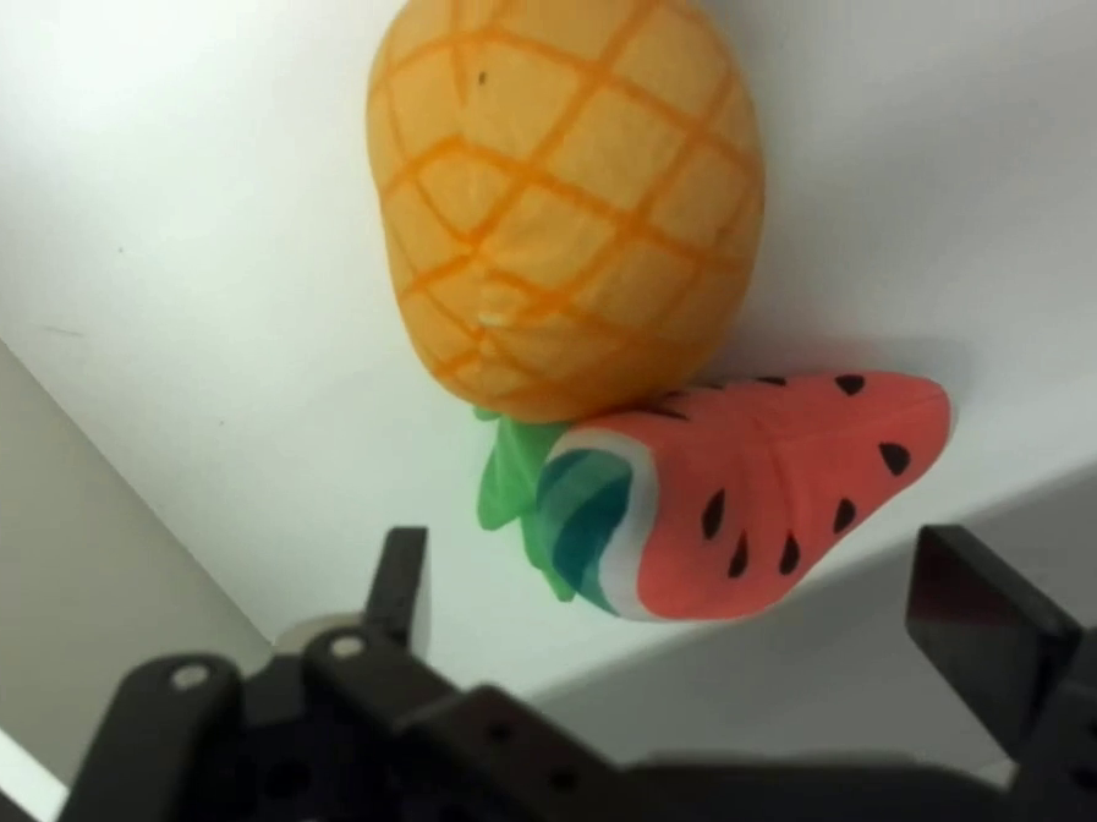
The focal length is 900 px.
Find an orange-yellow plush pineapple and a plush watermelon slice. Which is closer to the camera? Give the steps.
Orange-yellow plush pineapple: pixel (564, 118), depth ≈ 16.1 cm
Plush watermelon slice: pixel (711, 487), depth ≈ 19.2 cm
Compare the depths: 16.1 < 19.2
Closer: orange-yellow plush pineapple
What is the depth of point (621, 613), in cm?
19.7
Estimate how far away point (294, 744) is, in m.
0.11
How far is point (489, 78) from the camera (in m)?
0.16
